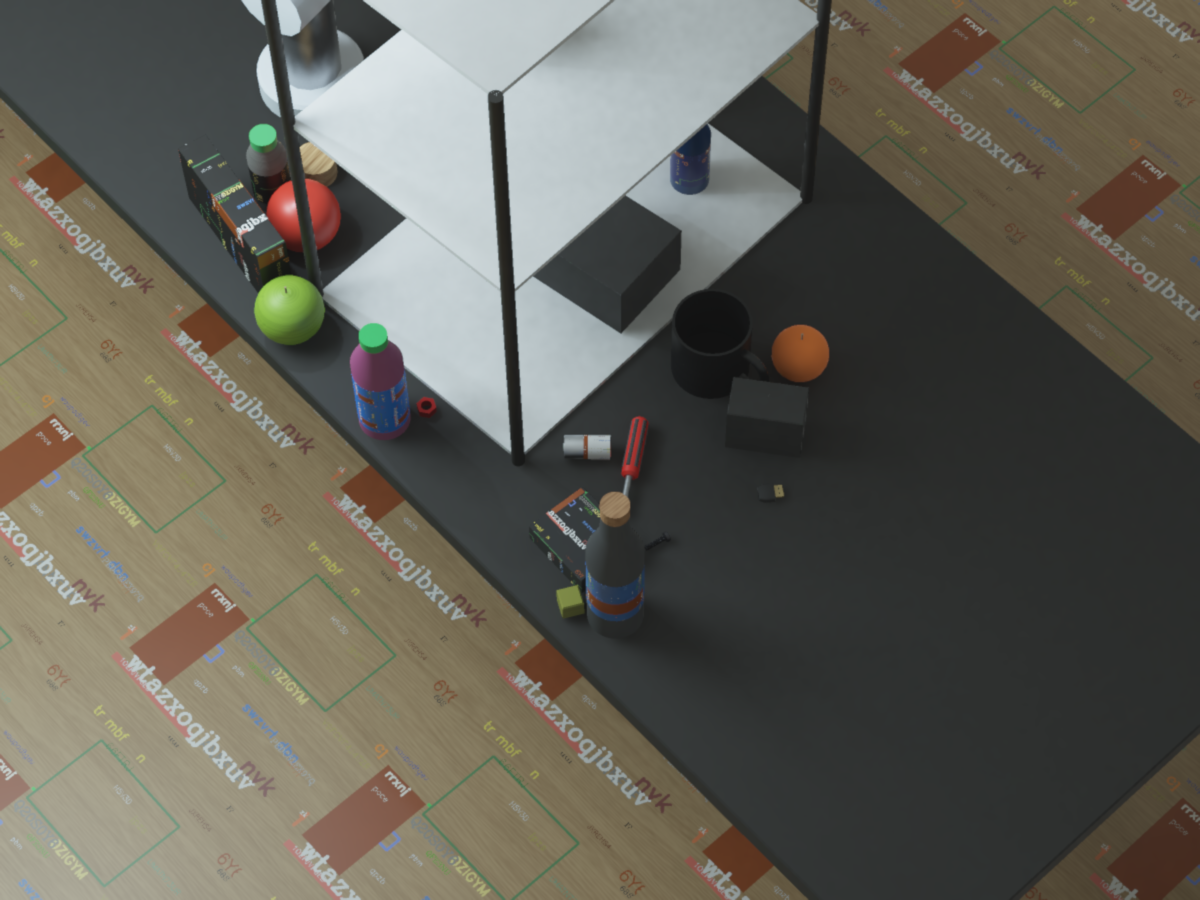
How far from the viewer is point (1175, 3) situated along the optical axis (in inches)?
168.57

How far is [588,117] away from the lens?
2.90 metres

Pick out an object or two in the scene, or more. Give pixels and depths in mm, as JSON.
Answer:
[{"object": "battery", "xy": [587, 446], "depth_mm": 3052}]

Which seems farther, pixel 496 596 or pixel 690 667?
pixel 496 596

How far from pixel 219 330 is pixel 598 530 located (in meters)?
1.31

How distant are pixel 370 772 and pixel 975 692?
1006 mm

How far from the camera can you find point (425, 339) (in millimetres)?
3145

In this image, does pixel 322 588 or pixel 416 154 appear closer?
pixel 416 154

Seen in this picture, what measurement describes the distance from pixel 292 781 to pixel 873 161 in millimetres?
1265

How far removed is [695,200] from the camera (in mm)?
3239

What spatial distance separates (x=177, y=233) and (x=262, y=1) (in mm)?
554

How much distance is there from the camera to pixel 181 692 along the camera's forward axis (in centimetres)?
370.4

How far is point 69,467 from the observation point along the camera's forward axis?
3.88 metres

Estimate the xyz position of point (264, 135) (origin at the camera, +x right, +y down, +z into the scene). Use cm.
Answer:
(-37.4, -35.1, 315.3)

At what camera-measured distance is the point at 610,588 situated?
2.86 meters

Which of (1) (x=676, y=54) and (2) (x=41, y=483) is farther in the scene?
(2) (x=41, y=483)

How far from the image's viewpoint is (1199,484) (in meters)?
3.05

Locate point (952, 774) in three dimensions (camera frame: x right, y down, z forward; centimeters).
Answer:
(35.9, 33.1, 287.9)
